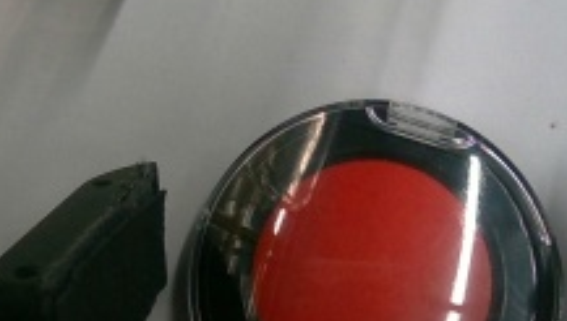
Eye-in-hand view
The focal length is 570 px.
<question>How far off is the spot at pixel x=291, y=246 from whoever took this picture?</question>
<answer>Approx. 0.099m.</answer>
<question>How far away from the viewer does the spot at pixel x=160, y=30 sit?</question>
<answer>Approx. 0.122m.</answer>
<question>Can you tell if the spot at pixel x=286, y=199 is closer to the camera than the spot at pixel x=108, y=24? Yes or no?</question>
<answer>Yes.</answer>
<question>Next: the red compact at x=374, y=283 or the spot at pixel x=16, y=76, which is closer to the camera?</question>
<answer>The red compact at x=374, y=283.</answer>
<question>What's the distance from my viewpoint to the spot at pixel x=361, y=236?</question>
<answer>Approx. 0.099m.</answer>
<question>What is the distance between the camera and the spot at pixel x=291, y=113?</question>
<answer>Approx. 0.114m.</answer>
